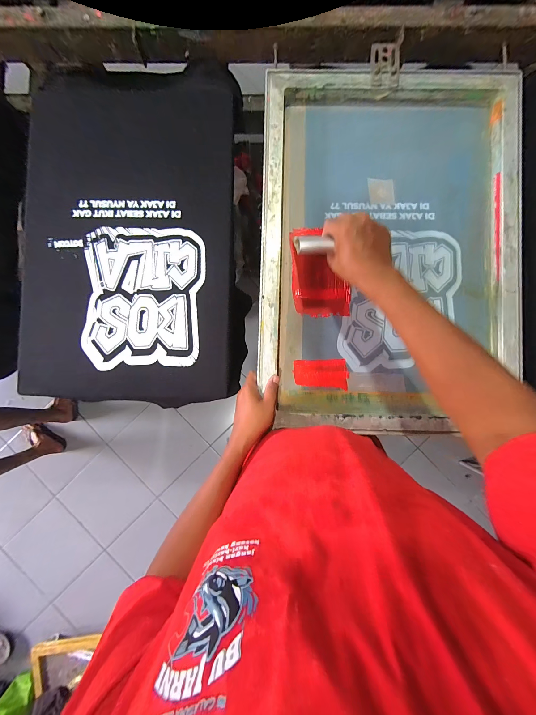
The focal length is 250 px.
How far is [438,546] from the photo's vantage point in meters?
0.20

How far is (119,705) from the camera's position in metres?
0.18

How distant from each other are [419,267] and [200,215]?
1.408 ft

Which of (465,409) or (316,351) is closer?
(465,409)

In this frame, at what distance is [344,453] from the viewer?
32.5 cm

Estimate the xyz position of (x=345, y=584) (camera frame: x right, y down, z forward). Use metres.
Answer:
(0.058, 0.168, 0.186)

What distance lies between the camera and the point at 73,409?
4.358ft

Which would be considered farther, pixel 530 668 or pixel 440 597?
pixel 440 597

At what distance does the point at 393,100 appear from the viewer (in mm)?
471

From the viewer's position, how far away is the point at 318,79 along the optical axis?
0.46m

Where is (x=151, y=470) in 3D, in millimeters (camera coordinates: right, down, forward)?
(-653, 633, 1403)

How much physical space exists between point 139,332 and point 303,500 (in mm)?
404

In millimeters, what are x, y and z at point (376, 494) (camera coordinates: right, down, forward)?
(108, 137, 250)

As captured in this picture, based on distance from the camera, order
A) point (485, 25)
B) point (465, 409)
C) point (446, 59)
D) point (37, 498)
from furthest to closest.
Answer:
point (37, 498), point (446, 59), point (485, 25), point (465, 409)

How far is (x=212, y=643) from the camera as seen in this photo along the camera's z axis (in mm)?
170

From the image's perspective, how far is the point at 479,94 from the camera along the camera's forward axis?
461 millimetres

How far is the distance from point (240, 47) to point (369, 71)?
248mm

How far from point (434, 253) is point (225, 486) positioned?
0.56m

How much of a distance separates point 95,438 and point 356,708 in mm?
1649

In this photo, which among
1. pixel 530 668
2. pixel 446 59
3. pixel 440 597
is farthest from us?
pixel 446 59

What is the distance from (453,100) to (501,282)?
1.150 feet

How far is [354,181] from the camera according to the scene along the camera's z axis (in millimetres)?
487

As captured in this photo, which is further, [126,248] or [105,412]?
[105,412]
